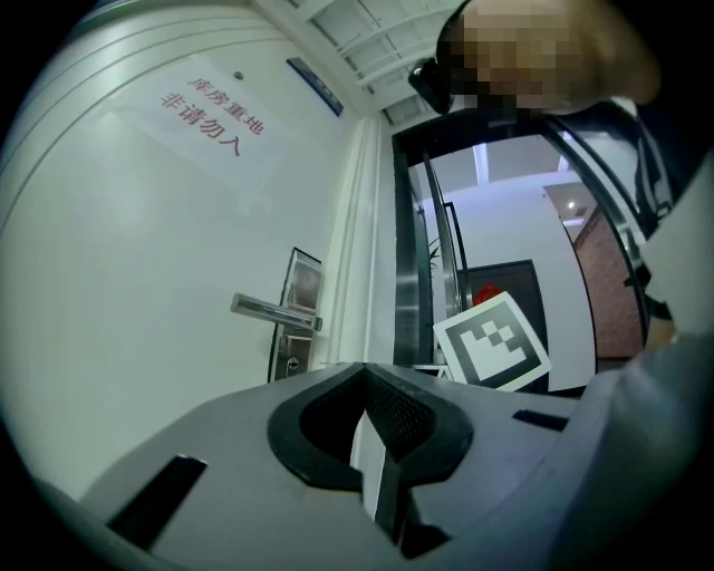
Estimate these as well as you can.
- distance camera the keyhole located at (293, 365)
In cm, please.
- Its depth is about 25.0 cm.
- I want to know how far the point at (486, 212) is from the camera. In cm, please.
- 347.2 cm from the camera.
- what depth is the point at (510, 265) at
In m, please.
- It's 3.049 m away.
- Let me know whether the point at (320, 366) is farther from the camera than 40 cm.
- no
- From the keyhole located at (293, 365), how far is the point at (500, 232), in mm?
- My estimate is 4787 mm.
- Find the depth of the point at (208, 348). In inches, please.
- About 6.4 in from the camera.
